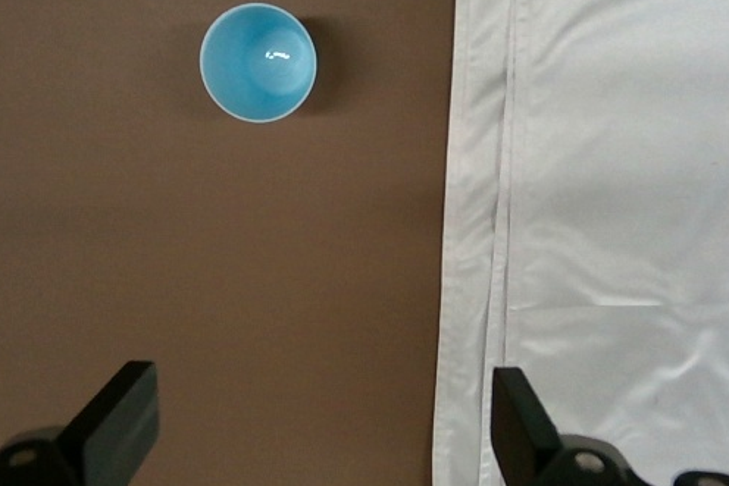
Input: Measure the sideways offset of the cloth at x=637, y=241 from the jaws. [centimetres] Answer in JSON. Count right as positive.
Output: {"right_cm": 23.7}
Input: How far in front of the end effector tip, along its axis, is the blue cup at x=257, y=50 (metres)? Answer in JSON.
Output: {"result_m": 0.295}
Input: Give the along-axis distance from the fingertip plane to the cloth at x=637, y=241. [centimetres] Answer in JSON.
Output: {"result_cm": 30.3}
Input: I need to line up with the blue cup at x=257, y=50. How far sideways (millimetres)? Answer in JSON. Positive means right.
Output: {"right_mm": -72}
